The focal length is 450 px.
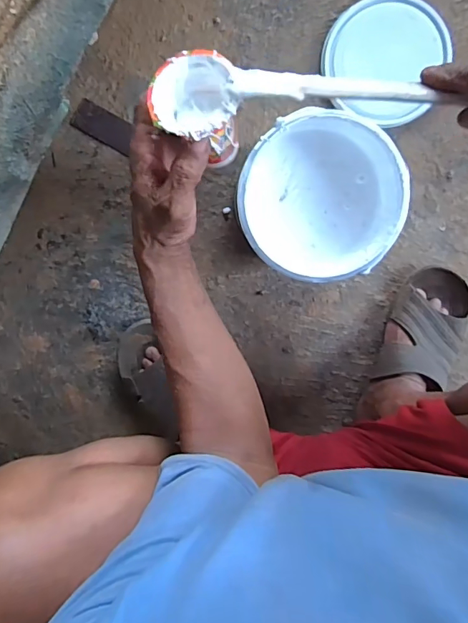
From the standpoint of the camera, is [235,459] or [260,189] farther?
[260,189]

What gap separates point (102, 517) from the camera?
358mm

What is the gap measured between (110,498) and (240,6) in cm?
63.3

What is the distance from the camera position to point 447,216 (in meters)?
0.685

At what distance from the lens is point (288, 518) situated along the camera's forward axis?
333 mm

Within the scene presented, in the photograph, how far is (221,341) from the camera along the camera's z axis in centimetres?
43.8

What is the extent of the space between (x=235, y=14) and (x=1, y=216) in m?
0.428

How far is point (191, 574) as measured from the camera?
0.288m

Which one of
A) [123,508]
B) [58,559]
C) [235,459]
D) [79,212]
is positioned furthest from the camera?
[79,212]

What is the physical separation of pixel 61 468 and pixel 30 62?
38.9 centimetres

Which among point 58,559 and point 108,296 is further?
point 108,296

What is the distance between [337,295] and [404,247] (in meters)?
0.124

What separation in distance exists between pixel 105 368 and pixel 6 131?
0.396 meters

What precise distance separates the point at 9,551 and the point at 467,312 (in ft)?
2.107

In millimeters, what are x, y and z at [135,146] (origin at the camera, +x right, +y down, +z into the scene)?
(-81, -136, 356)

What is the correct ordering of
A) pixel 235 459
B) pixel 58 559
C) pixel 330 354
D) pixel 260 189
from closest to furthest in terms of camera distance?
1. pixel 58 559
2. pixel 235 459
3. pixel 260 189
4. pixel 330 354

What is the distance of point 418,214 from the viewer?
0.682 metres

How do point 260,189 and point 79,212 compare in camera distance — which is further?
point 79,212

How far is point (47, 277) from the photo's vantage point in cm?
67.5

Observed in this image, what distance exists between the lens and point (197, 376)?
1.399 feet

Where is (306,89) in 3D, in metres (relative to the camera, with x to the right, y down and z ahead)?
(0.051, -0.158, 0.308)

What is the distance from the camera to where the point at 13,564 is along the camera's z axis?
0.313m

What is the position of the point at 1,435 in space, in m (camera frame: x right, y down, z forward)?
(-0.382, 0.200, 0.744)
